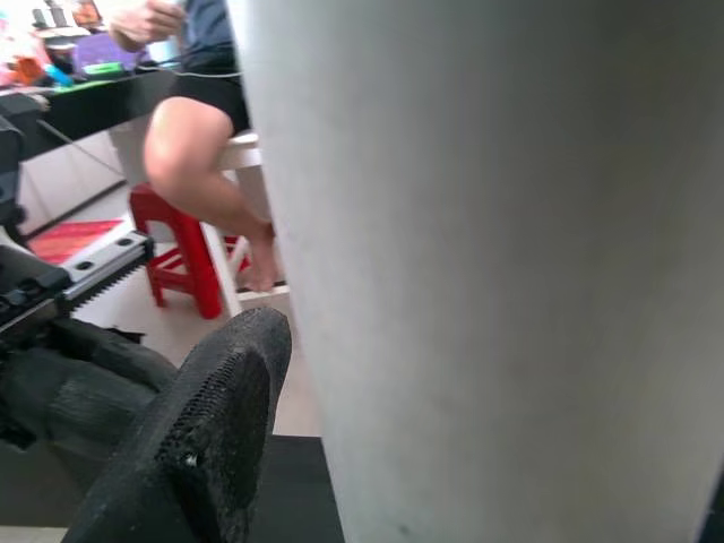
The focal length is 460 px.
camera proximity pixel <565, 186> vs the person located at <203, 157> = pixel <565, 186>
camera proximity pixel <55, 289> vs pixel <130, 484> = pixel <130, 484>
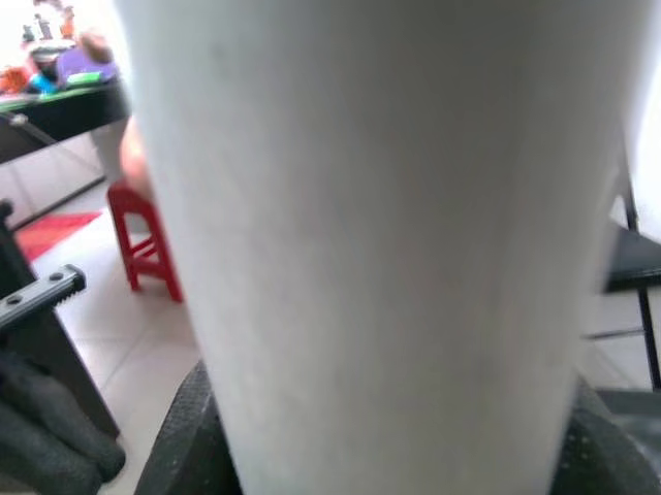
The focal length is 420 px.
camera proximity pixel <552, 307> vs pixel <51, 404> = pixel <552, 307>
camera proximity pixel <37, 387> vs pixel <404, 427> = pixel <404, 427>
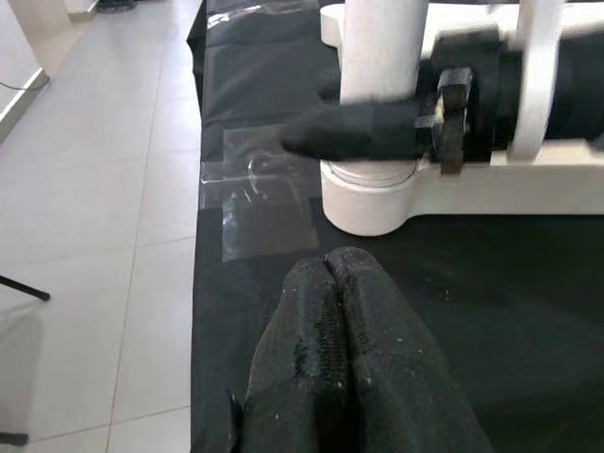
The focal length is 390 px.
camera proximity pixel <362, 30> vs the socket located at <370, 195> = pixel <362, 30>
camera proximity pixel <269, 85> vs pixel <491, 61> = pixel <491, 61>
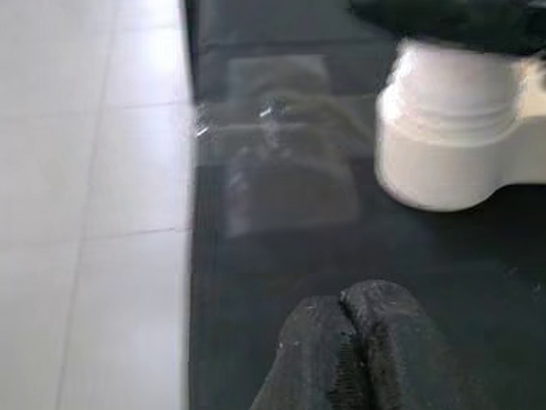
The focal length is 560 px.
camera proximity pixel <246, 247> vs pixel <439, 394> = pixel <439, 394>
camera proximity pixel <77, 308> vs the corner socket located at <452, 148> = corner socket located at <452, 148>
